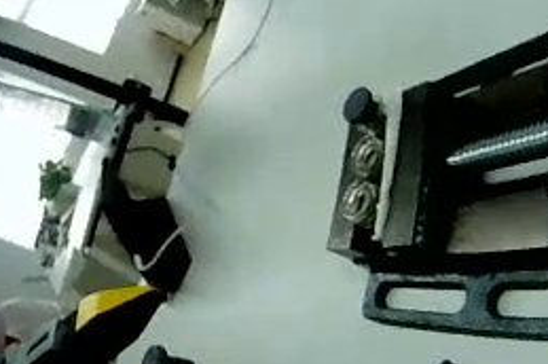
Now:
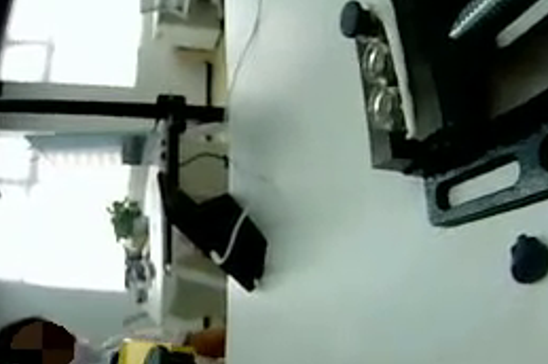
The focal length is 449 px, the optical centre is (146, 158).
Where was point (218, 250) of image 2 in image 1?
[143, 257]
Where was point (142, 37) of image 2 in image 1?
[126, 9]
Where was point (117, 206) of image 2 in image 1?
[49, 165]
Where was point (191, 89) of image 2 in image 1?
[156, 77]
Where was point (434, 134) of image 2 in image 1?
[399, 246]
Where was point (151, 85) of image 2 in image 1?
[119, 60]
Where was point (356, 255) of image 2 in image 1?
[278, 310]
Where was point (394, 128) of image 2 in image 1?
[362, 223]
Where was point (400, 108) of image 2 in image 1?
[375, 208]
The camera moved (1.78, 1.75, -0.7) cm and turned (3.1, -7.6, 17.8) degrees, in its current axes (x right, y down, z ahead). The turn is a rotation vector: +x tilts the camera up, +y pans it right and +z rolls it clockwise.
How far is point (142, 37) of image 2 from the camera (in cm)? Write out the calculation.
Match in image 1: (126, 9)
Lens distortion: small
Corrected for the turn = (126, 9) rotated by (-3.1, 7.6, -17.8) degrees = (144, 39)
Shift in x = 144 − 142 = 2 px, too small to triangulate
Depth by eye ≈ 451.5 cm
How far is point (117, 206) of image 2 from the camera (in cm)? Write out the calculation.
Match in image 1: (49, 165)
Lens distortion: small
Corrected for the turn = (49, 165) rotated by (-3.1, 7.6, -17.8) degrees = (119, 208)
Shift in x = 119 − 117 = 2 px, too small to triangulate
Depth by eye ≈ 365.0 cm
